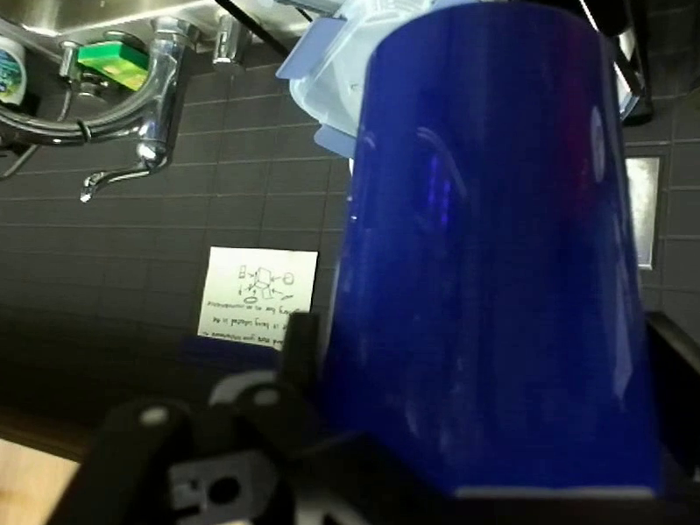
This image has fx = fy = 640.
1. the depth at the blue cup near (494, 244)?
Roughly 4.9 in from the viewpoint.
2. Which of the plastic container near (336, 82) and the spot at (436, 303) is at the greater distance from the camera?
It's the plastic container near (336, 82).
3. which is deeper the spot at (335, 88) or the spot at (81, 44)
It's the spot at (81, 44).
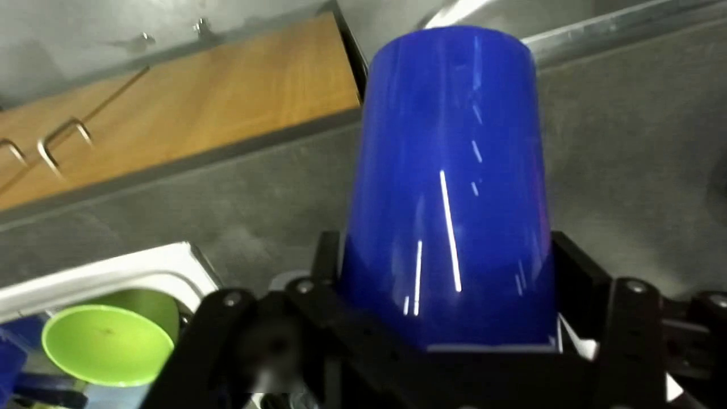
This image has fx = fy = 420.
4. the depth at the blue cup near (448, 142)?
Roughly 5.2 in from the viewpoint.
5. Which of the spot at (493, 310) and the spot at (23, 274) is at the greater distance from the camera?
It's the spot at (23, 274).
6. which is deeper the spot at (354, 142) or the spot at (226, 125)
It's the spot at (226, 125).
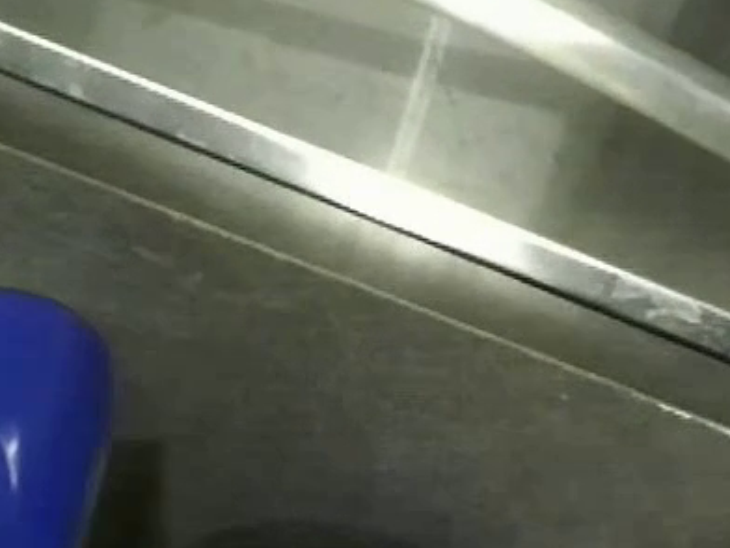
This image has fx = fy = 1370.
7. the depth at the spot at (401, 353)?
Roughly 15.7 in from the viewpoint.
